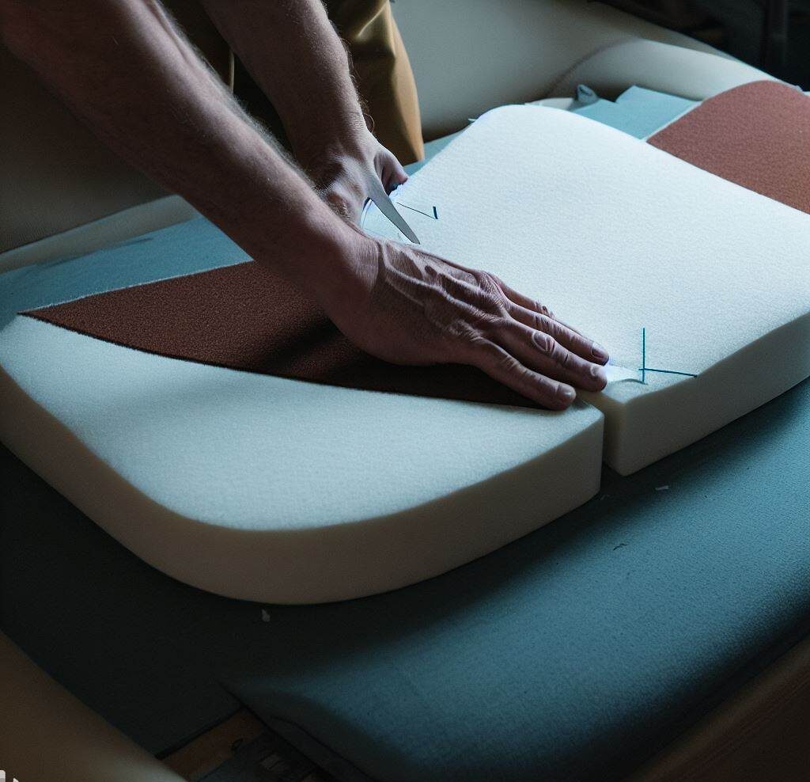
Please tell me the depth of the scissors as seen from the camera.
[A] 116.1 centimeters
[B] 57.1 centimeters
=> [A] 116.1 centimeters
